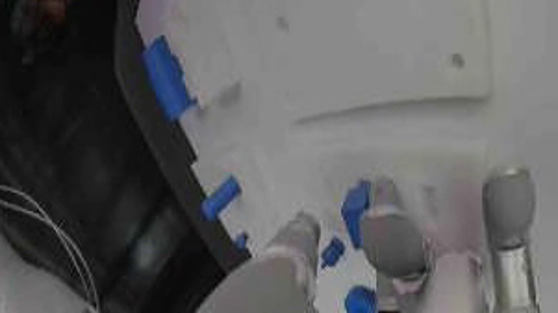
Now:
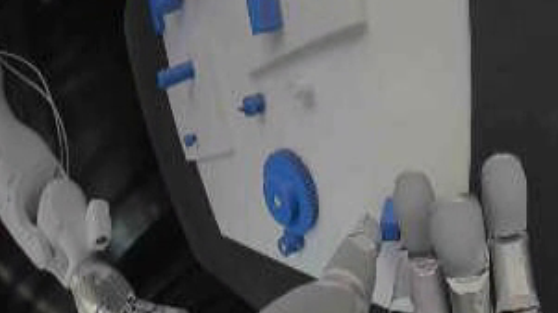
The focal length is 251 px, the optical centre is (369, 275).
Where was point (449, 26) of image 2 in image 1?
out of view
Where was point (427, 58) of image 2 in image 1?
[538, 289]
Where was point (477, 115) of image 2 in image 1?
out of view
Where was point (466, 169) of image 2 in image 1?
out of view
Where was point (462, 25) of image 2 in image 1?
out of view
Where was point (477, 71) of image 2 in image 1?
out of view
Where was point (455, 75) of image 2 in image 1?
out of view
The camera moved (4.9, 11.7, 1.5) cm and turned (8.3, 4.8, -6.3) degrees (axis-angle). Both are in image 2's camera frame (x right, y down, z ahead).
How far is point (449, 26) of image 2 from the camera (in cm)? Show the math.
Same point in image 1: out of view, so can't triangulate
Depth ~ 9.1 cm
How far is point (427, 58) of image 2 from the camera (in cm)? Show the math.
Same point in image 1: (538, 289)
Lens distortion: too large to triangulate
Depth ~ 10.4 cm
